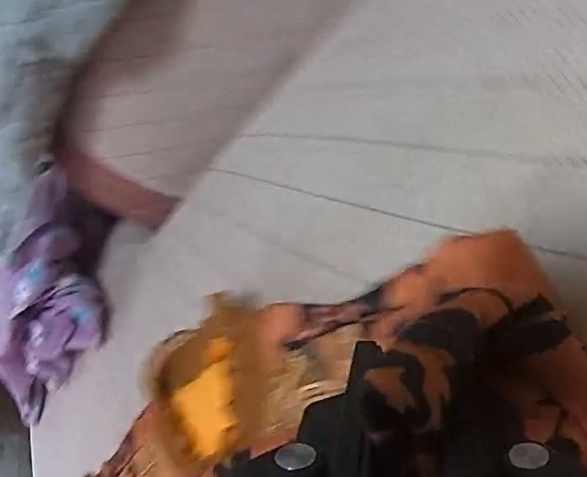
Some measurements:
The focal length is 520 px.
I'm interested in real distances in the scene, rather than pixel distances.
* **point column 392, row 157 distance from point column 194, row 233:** 0.222 metres
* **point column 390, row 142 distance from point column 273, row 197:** 0.102 metres
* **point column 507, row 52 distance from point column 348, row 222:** 0.113 metres
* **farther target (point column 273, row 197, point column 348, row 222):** Point column 273, row 197
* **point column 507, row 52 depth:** 0.206 metres
